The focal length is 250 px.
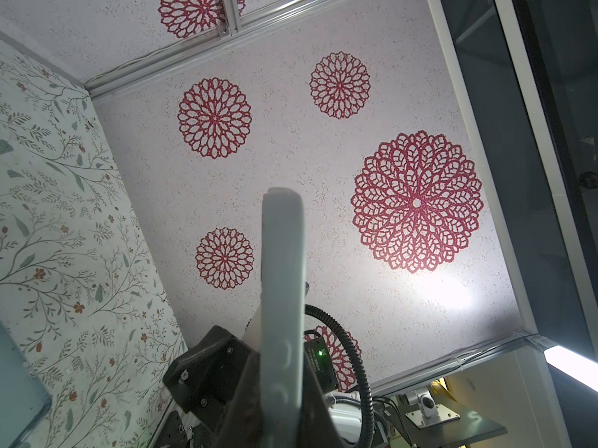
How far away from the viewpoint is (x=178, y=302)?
28.12 inches

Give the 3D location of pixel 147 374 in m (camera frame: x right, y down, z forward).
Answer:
(-0.303, 0.280, 0.477)

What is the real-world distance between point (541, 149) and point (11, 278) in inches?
96.97

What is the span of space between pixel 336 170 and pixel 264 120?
0.243 m

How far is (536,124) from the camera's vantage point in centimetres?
171.4

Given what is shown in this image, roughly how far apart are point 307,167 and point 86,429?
0.658 meters

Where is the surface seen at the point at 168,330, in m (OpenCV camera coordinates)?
(-0.325, 0.247, 0.600)

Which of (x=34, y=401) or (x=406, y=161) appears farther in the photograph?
(x=406, y=161)

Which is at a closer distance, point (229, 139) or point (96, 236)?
point (96, 236)

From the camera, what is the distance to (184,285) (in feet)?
2.341

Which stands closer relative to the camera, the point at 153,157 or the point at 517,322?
the point at 153,157

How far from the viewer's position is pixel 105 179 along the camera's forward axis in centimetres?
54.7

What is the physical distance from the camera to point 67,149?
1.500 ft

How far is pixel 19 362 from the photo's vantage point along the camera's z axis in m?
0.269

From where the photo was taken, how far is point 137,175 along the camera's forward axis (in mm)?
680

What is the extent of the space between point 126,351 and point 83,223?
23.9cm

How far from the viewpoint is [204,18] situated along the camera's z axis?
602 millimetres

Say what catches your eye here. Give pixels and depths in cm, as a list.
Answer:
- phone case (284, 290): 5.3 cm
